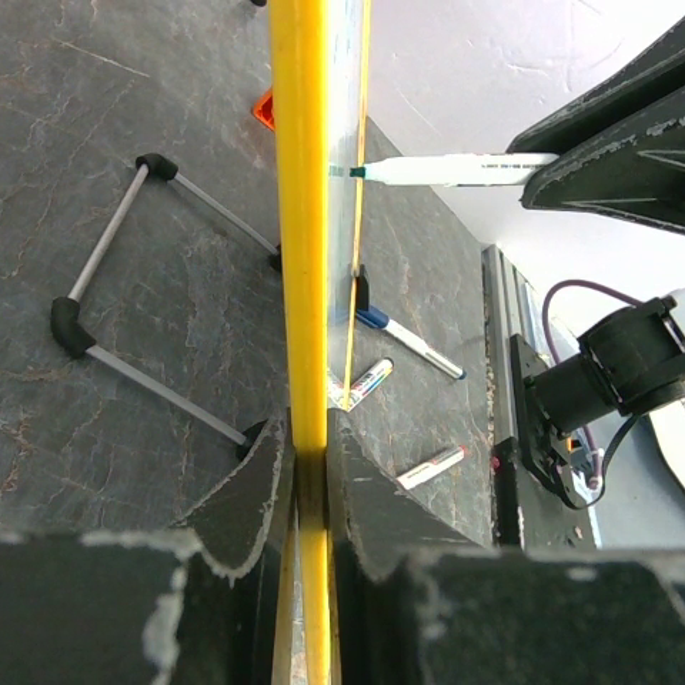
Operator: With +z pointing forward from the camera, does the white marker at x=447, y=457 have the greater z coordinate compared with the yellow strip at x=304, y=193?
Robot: yes
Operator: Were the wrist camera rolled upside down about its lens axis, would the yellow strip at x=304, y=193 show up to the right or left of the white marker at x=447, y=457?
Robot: right
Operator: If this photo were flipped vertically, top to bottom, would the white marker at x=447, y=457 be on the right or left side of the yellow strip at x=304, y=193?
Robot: right
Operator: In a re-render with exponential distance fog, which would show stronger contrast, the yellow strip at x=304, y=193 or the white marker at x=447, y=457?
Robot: the yellow strip
